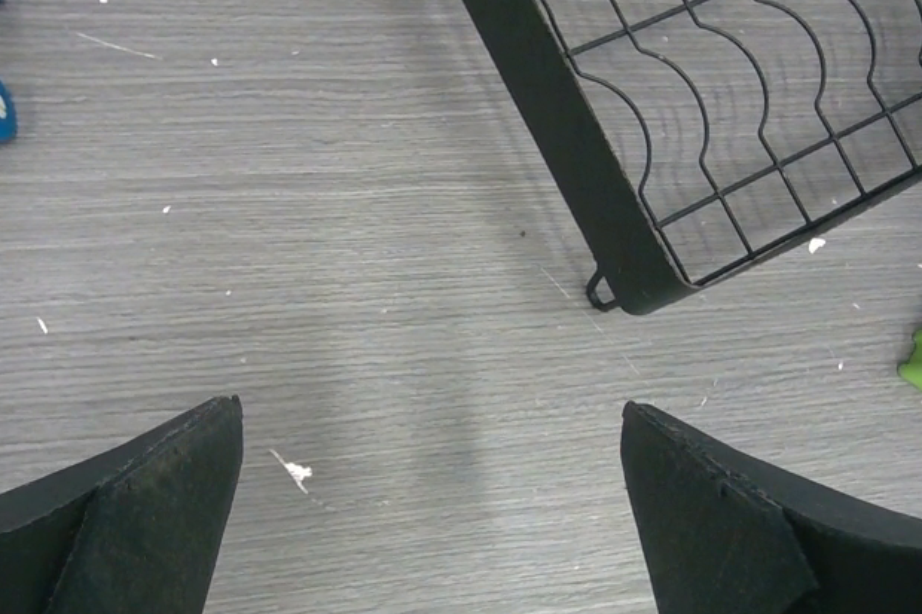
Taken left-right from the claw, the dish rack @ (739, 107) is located 15.8 centimetres to the right.
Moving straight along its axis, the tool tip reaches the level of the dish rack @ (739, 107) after 22.4 centimetres.
